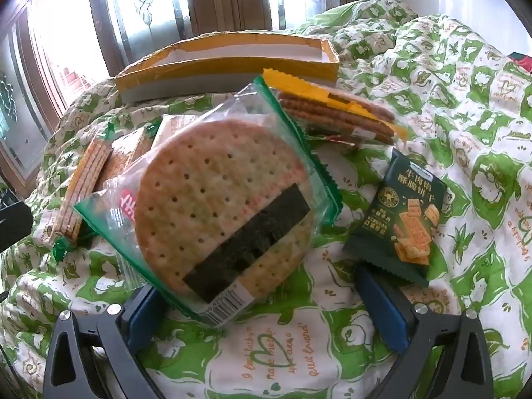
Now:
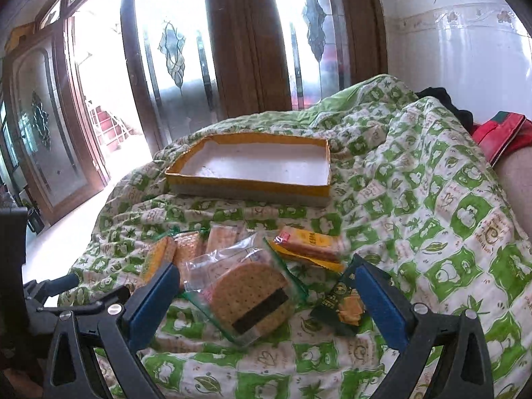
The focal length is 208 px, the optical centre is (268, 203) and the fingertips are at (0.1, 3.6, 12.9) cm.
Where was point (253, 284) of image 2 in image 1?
[233, 171]
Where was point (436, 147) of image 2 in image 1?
[468, 44]
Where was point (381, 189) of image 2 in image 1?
[402, 85]
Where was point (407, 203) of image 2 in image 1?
[444, 95]
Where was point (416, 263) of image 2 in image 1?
[504, 153]
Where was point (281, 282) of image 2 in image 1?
[294, 173]
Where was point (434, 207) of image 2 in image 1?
[487, 98]
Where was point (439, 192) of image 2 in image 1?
[492, 81]
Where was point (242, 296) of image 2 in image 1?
[206, 203]
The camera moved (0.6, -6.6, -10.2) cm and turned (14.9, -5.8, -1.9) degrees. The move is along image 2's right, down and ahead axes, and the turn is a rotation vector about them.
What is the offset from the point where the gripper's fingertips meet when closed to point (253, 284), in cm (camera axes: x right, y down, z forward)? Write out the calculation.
In image 1: (233, 171)
Lens distortion: too large to triangulate
Depth by eye ≈ 17.6 cm
Right of the camera ≈ -1.3 cm
Down from the camera ≈ 7.2 cm
From the fingertips = (right, down, depth) − fingertips = (-1.3, 7.2, 17.6) − (0.1, 3.6, 12.9) = (-1.4, 3.6, 4.7) cm
Between the fingers? no
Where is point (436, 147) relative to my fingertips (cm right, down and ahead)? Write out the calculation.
In image 1: (468, 44)
Lens distortion: too large to triangulate
Depth by eye ≈ 20.7 cm
Right of the camera ≈ 23.0 cm
Down from the camera ≈ -7.7 cm
From the fingertips = (right, down, depth) − fingertips = (23.0, -7.7, 20.7) − (0.1, 3.6, 12.9) = (22.9, -11.3, 7.8) cm
Between the fingers? no
